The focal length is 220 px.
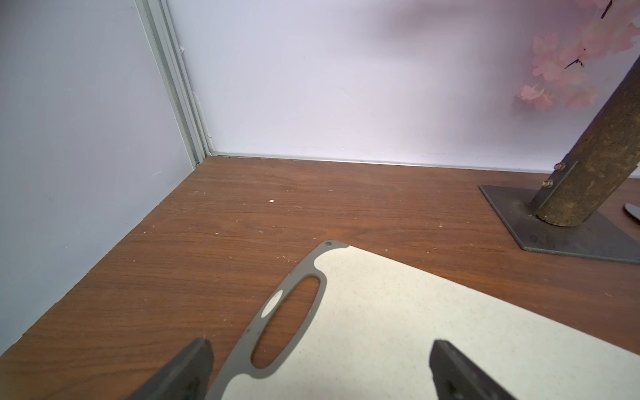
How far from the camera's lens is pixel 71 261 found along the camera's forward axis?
0.256 meters

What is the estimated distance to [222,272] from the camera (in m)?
0.236

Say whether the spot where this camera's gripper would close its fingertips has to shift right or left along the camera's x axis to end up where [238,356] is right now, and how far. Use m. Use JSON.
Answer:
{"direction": "left", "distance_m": 0.063}

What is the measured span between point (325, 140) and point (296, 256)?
27.6 centimetres

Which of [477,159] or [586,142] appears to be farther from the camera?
[477,159]

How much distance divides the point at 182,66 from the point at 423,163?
1.571 feet

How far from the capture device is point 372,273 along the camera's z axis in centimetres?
23.4

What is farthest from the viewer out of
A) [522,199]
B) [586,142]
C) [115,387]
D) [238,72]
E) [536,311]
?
[238,72]

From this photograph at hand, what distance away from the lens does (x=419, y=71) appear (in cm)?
37.9

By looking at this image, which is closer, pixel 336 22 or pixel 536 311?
pixel 536 311

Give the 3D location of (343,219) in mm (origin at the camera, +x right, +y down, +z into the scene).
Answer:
(31, 8, 302)

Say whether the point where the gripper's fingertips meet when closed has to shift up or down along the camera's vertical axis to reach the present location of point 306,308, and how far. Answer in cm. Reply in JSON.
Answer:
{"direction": "down", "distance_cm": 3.1}

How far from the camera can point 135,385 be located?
0.531ft

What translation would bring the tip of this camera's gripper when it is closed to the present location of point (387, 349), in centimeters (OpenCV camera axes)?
(5.3, 5.1, 8.4)

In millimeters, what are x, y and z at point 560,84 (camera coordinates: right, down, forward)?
(394, -200, 369)

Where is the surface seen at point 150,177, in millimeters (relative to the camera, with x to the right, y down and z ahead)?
(-271, -54, 359)

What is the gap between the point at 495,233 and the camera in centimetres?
28.2

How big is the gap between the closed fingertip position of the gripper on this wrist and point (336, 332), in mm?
104

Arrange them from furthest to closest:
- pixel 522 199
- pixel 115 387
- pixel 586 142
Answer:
1. pixel 522 199
2. pixel 586 142
3. pixel 115 387

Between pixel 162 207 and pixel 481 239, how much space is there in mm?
432

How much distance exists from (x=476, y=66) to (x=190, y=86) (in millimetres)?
491

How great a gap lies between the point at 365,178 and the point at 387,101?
14.4cm

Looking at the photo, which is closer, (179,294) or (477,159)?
(179,294)

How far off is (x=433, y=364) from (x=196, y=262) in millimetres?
241

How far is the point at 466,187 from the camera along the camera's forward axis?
361 millimetres

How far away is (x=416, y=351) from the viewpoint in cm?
17.8

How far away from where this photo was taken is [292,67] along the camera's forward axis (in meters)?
0.388
